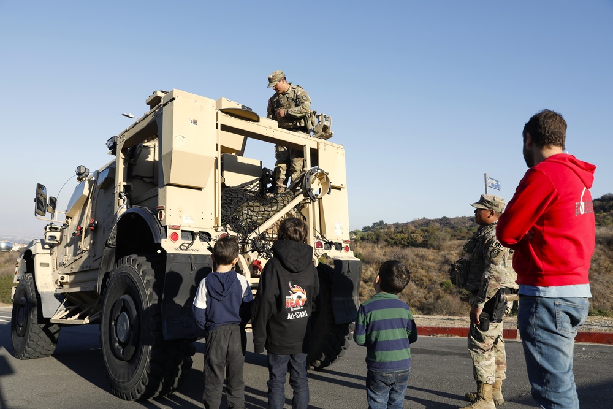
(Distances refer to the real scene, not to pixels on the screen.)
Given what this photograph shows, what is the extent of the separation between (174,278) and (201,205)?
2.69ft

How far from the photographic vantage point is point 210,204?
4.86 meters

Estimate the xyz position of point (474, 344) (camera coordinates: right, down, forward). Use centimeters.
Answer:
(143, 119, 420)

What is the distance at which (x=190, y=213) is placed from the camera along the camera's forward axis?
469 centimetres

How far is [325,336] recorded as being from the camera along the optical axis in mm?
5750

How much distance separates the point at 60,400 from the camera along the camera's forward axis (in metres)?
4.70

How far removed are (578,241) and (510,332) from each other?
287 inches

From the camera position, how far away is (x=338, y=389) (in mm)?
5039

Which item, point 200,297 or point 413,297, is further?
point 413,297

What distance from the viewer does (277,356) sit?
140 inches

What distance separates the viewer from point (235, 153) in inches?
263

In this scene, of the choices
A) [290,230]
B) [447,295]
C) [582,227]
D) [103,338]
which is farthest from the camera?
[447,295]

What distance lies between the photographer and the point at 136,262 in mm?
4625

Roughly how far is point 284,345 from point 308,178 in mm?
2288

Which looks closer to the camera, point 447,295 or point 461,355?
point 461,355

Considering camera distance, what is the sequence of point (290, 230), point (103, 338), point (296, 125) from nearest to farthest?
point (290, 230) → point (103, 338) → point (296, 125)

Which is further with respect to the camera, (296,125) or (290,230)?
(296,125)

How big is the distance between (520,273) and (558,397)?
589 mm

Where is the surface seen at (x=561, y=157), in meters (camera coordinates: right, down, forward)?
(1.27, -0.23, 2.46)

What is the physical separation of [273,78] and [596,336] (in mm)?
6695

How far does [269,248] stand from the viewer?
17.3 ft

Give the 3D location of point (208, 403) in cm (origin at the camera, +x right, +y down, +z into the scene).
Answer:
(-72, 145, 361)

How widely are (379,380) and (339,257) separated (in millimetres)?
2454
